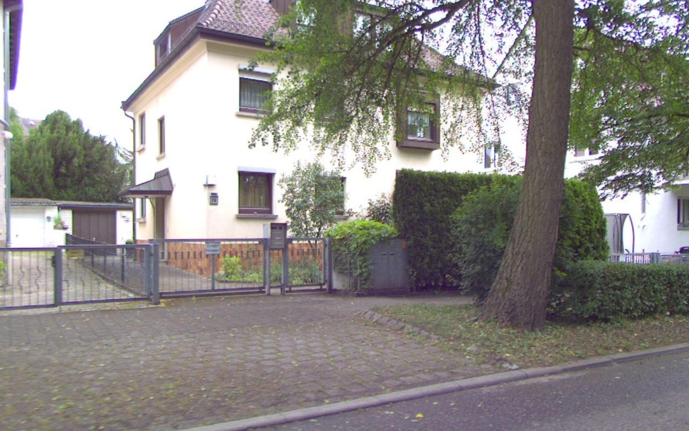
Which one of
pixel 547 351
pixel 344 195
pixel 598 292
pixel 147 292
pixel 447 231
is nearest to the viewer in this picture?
pixel 547 351

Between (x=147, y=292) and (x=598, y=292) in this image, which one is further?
(x=147, y=292)

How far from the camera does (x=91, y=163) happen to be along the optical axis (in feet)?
119

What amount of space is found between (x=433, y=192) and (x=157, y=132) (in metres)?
11.3

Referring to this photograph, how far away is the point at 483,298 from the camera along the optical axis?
24.8ft

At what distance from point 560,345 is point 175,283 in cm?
895

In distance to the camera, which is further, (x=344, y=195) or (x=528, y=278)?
(x=344, y=195)

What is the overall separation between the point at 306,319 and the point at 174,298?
10.4 feet

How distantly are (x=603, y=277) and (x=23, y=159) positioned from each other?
34.7m

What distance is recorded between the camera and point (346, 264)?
12.1 m

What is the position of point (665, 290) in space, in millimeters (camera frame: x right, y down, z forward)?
(5600, 1269, 9922)

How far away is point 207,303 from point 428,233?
5541mm

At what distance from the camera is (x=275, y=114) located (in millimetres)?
10972

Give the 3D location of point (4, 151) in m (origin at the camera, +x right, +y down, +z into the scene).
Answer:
(-8.25, -1.50, 12.46)

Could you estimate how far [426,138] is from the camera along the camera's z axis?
18954 millimetres

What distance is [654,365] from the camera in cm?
681

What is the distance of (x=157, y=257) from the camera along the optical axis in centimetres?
1009

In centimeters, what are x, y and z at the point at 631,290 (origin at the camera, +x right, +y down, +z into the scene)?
(461, 118, 908)

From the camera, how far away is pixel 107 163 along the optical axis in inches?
1519

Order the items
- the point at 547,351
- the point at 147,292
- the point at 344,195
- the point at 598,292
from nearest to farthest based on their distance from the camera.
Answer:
1. the point at 547,351
2. the point at 598,292
3. the point at 147,292
4. the point at 344,195

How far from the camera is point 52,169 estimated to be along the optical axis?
3521 centimetres

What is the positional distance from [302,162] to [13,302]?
355 inches

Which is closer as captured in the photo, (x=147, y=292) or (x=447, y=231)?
(x=147, y=292)
